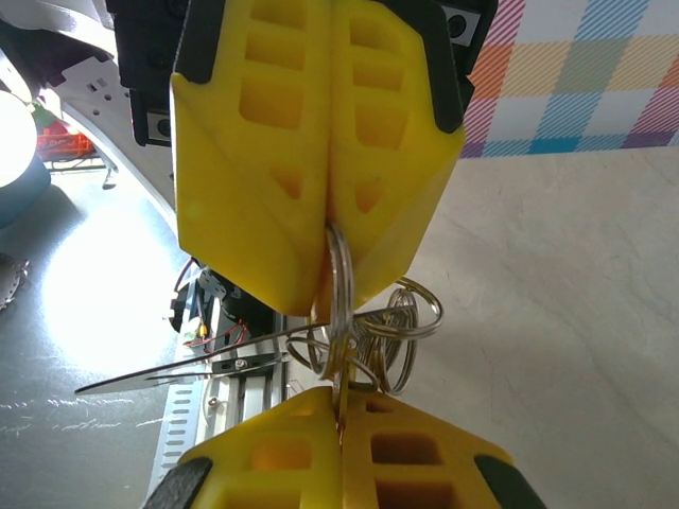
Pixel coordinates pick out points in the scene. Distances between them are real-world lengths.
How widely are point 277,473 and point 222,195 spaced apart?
0.137 ft

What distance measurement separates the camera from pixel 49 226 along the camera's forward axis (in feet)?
2.098

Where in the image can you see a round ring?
[344,278]

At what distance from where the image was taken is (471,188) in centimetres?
65.6

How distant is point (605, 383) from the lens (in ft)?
1.498

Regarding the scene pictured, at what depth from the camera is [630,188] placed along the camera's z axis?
643 mm

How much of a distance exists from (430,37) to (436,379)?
1.431ft

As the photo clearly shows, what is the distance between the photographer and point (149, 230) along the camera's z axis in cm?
63.1

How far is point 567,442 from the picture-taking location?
0.421 metres

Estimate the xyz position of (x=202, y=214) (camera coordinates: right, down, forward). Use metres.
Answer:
(-0.022, -0.007, 0.068)

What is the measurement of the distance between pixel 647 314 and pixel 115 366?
0.649 m

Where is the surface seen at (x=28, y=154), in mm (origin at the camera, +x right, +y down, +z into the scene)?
(-428, -142, 576)

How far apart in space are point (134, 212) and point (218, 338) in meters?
0.288

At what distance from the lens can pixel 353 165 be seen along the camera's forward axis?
0.064 metres

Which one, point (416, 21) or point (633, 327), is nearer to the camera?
point (416, 21)

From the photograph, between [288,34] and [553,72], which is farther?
[553,72]

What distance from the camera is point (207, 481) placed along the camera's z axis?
0.192ft

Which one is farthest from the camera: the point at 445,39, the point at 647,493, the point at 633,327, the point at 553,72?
the point at 553,72
